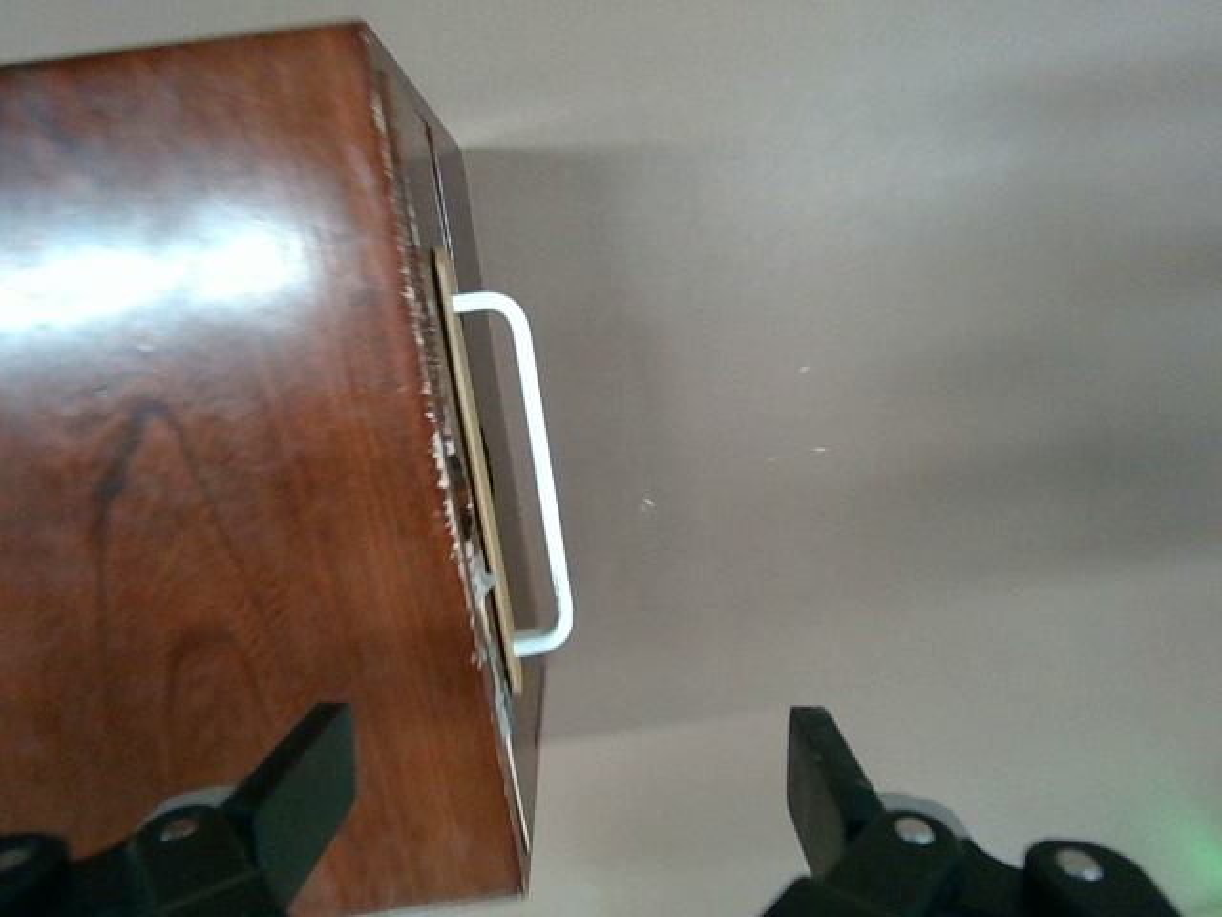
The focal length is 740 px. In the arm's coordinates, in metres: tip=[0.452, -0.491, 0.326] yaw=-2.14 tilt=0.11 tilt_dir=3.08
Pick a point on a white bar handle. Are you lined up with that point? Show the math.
White bar handle: pixel (531, 640)
Spot straight below the gripper: (575, 470)
Gap right in the picture ≈ -0.022 m
Gap up in the picture ≈ -0.057 m
Picture right, in the arm's axes = (cos(yaw), sin(yaw)) = (cos(-2.14), sin(-2.14)) = (-0.539, -0.842)
Picture up, in the arm's axes = (-sin(yaw), cos(yaw)) = (0.842, -0.539)
Move = gap right * picture right + gap up * picture up = -0.022 * (-0.539, -0.842) + (-0.057) * (0.842, -0.539) = (-0.036, 0.049) m
Goal = tip + move = (0.452, -0.491) + (-0.036, 0.049) = (0.416, -0.442) m
Distance to move = sqrt((-0.036)^2 + 0.049^2) = 0.061 m
Lined up (within 0.02 m)? 0.061 >= 0.02, so no
